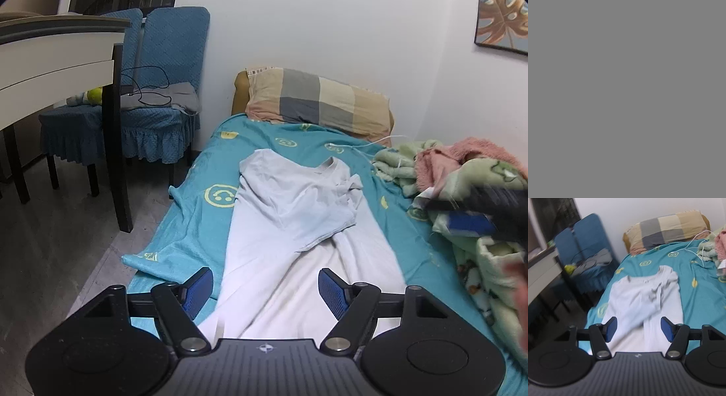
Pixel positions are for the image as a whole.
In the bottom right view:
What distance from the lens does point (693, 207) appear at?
0.769m

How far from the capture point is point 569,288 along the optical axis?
2.789 ft

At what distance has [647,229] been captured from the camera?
2.859 ft

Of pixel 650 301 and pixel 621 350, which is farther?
pixel 650 301

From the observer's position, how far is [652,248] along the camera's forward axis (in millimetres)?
824

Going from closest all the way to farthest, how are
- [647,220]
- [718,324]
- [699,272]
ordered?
1. [718,324]
2. [699,272]
3. [647,220]

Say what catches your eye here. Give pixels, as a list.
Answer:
- white cable (692, 248)

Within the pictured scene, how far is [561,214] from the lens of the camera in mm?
1193

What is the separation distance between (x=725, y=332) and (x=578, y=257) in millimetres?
1451

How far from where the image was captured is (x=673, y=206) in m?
0.829

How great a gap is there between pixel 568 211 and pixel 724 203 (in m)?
1.807

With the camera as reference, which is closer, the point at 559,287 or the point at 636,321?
the point at 636,321

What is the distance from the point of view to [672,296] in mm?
375

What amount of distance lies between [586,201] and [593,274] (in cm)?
87.4

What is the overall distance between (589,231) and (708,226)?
3.980ft

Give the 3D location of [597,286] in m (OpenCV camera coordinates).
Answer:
(-0.278, -0.095, 1.127)

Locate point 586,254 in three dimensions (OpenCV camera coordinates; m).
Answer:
(-0.482, -0.486, 1.302)

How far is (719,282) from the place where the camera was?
38.9 cm
